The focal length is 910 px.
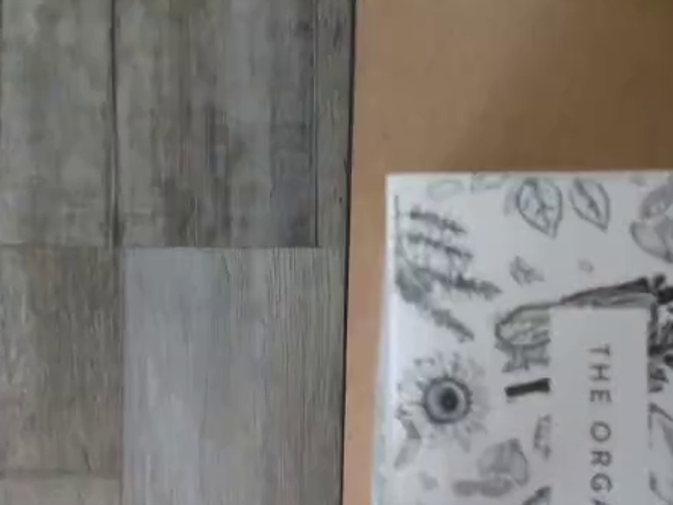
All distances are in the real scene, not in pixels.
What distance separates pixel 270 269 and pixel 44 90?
0.12 metres

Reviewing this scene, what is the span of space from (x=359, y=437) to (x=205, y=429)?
0.330 feet

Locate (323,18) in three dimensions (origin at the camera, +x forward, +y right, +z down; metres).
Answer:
(0.399, -0.005, -0.101)

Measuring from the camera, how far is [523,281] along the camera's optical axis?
0.14 metres

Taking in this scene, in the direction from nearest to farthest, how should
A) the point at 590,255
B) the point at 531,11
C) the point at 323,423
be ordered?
the point at 590,255, the point at 531,11, the point at 323,423

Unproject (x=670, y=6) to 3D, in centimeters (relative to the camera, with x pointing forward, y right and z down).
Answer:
(31.7, 11.8, -8.6)

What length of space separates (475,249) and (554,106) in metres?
0.20

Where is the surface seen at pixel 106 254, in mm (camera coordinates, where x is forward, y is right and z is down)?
(399, -97, 1)

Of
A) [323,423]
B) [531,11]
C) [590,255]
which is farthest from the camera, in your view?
[323,423]

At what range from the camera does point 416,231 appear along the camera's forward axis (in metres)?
0.14

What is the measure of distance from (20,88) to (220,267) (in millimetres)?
113

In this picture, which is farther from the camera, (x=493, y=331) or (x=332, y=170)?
(x=332, y=170)

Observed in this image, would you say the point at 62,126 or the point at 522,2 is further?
the point at 62,126

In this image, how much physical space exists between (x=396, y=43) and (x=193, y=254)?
134 mm

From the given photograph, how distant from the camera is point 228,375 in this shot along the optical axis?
15.55 inches

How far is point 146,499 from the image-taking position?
15.51 inches

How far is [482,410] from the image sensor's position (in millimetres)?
136

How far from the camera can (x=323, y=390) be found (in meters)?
0.39

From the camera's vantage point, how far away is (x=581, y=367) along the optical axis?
0.13 meters

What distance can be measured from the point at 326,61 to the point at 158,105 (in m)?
0.07

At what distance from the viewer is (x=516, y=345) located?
136 mm

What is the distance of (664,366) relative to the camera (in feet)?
0.44
